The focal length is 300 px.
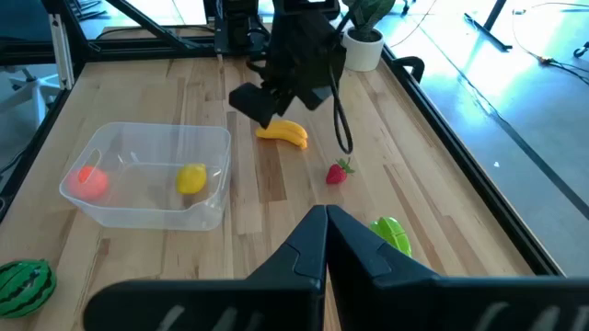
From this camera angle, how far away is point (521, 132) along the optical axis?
2.030 m

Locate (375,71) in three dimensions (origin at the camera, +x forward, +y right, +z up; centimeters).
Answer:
(73.8, 19.2, 23.7)

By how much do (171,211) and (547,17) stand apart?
14.035 ft

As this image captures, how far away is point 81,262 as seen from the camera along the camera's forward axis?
381 mm

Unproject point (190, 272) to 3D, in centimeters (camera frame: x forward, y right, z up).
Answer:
(38.4, -13.8, -13.6)

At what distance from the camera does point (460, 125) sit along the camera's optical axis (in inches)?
80.24

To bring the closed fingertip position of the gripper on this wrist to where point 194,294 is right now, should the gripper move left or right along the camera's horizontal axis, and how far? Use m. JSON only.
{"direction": "left", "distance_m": 0.023}

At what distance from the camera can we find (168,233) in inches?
16.43

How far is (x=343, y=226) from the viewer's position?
8.6cm

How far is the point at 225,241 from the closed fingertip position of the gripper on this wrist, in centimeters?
33.8

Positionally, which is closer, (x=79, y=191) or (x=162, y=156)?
(x=79, y=191)

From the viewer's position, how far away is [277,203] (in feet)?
1.519

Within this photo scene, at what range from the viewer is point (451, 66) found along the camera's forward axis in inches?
99.55

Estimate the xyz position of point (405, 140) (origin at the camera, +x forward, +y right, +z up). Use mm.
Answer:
(579, 208, 52)

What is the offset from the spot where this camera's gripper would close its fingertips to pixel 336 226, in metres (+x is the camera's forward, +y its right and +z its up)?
(-0.023, 0.001, 0.001)

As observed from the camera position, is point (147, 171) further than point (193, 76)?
No

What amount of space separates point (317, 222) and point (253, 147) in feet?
1.507

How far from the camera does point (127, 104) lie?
1.931 ft

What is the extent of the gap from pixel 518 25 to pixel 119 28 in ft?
11.933

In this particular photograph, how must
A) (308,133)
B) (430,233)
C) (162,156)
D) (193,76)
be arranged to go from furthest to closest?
(193,76) → (308,133) → (162,156) → (430,233)

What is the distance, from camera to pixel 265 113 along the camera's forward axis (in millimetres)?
428

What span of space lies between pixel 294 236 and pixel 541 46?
3.633 metres

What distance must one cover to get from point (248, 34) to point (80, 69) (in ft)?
1.242

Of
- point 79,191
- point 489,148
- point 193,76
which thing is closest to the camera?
point 79,191

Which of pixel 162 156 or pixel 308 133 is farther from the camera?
pixel 308 133

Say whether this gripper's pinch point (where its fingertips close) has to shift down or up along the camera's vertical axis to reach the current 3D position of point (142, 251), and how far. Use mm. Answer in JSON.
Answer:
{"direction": "down", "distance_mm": 94}

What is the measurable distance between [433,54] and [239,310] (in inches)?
120.28
